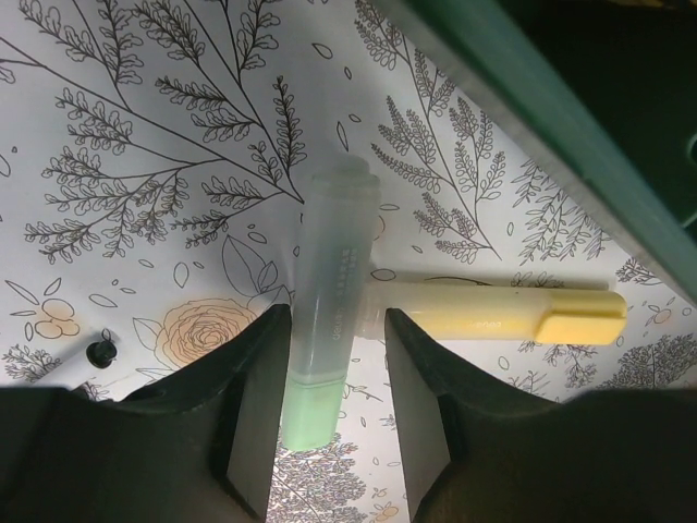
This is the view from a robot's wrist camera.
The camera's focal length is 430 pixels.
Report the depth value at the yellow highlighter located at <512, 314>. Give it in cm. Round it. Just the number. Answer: 17
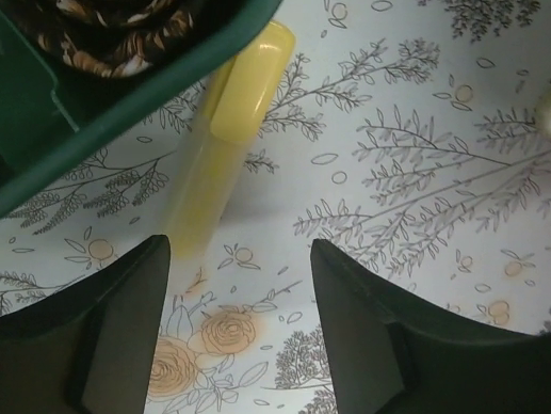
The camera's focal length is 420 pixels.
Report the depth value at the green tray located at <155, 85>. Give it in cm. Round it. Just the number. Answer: 8
